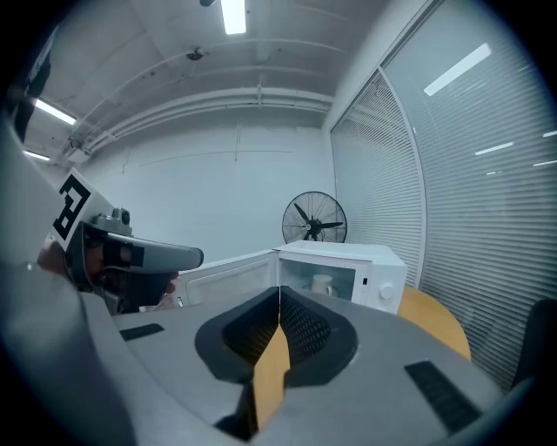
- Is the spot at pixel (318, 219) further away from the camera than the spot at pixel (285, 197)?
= Nope.
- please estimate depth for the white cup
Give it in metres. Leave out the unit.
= 0.45
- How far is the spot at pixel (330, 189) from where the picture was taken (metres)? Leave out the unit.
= 1.71
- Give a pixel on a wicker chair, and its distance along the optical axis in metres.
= Not in this picture.
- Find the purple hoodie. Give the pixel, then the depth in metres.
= Not visible.
